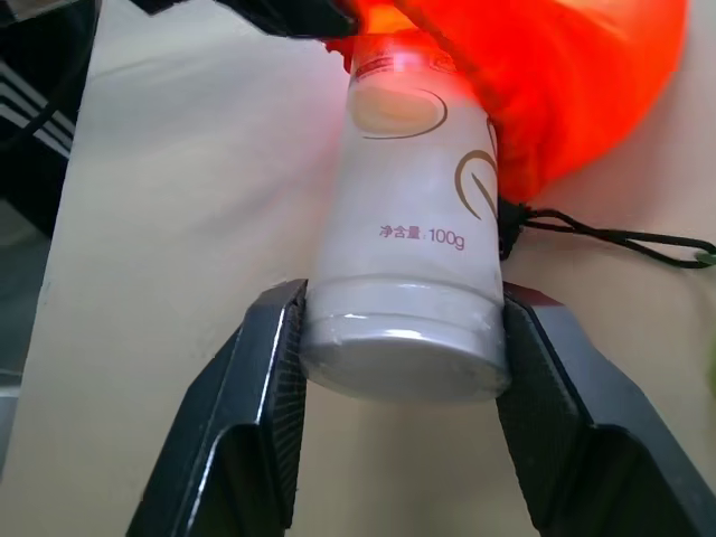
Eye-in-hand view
From the camera's viewpoint, is point x=273, y=177 closer in than point x=527, y=316? No
From the camera's viewpoint, is point x=215, y=385 closer in than point x=614, y=275? Yes
From the camera's viewpoint, is point x=225, y=312 closer in than point x=520, y=166? No
Along the viewing direction, how far away is point x=207, y=393? Round it. 6 cm
Tell me the distance between point x=527, y=316 and point x=225, y=312. Round it. 11 cm
